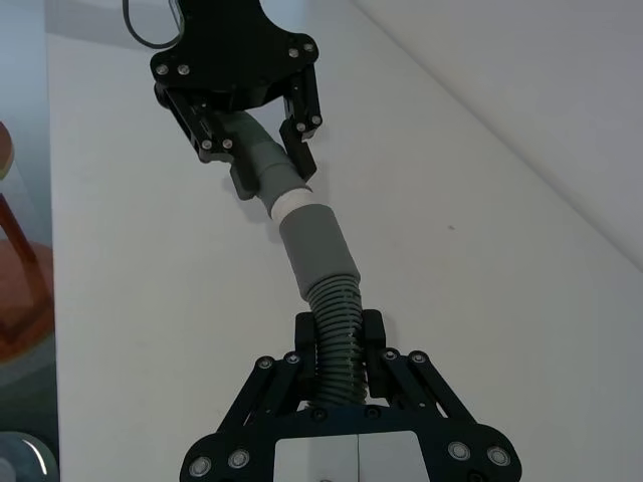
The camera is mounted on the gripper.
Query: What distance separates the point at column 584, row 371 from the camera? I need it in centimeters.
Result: 28.1 centimeters
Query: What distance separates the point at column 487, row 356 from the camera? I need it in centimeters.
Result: 27.7 centimeters
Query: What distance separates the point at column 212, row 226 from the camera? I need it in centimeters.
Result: 30.7 centimeters
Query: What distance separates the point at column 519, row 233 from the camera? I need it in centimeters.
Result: 35.2 centimeters
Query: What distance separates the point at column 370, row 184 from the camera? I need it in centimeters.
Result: 37.1 centimeters
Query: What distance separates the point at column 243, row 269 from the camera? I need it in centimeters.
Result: 28.8 centimeters
